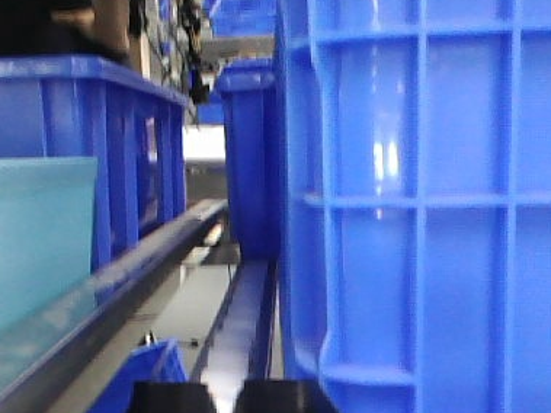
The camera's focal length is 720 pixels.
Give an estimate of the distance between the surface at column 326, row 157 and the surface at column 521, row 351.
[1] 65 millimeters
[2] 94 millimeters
2
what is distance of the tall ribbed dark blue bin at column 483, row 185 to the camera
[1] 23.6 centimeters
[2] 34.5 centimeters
1
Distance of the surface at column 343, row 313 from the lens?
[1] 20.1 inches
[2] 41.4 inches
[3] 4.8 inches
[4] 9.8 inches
4
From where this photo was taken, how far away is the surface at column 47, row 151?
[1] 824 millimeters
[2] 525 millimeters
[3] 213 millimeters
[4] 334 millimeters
2
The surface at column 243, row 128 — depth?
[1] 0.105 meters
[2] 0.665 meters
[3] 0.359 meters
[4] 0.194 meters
2
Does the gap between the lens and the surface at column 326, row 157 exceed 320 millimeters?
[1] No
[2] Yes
1
